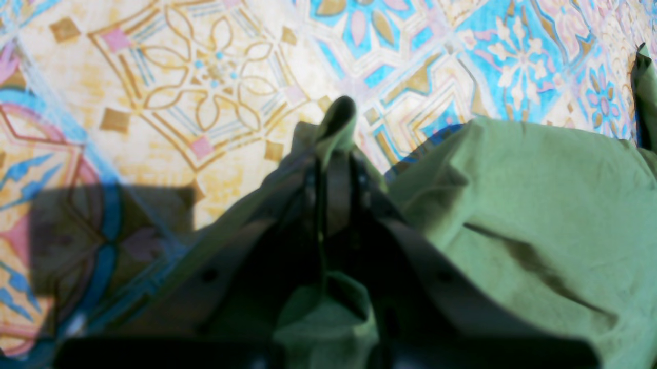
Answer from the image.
Q1. Find the depth of the point at (x=420, y=23).
A1. The point at (x=420, y=23) lies at roughly 15.1cm from the camera.

Q2. Range to the point at (x=126, y=261)?
A2. The depth at the point at (x=126, y=261) is 9.0cm.

Q3. How far does the camera sit from the point at (x=59, y=339)?
A3. Seen from the camera, the point at (x=59, y=339) lies at a depth of 8.2cm.

Q4. Compute the depth of the point at (x=569, y=126) in camera coordinates.
A4. Seen from the camera, the point at (x=569, y=126) lies at a depth of 20.6cm.

Q5. The point at (x=430, y=60) — depth?
A5. Along the camera's viewing axis, the point at (x=430, y=60) is 15.2cm out.

Q6. I'm trying to tell which is farther from the camera, the point at (x=575, y=76) or the point at (x=381, y=30).
A6. Of the point at (x=575, y=76) and the point at (x=381, y=30), the one with the larger depth is the point at (x=575, y=76).

Q7. How far is the point at (x=381, y=30) located from the point at (x=575, y=76)?
A7. Taking depth into account, the point at (x=381, y=30) and the point at (x=575, y=76) are 18.3cm apart.

Q8. Now find how far the point at (x=430, y=60) is from the point at (x=126, y=261).
A8. The point at (x=126, y=261) and the point at (x=430, y=60) sit about 16.5cm from each other.

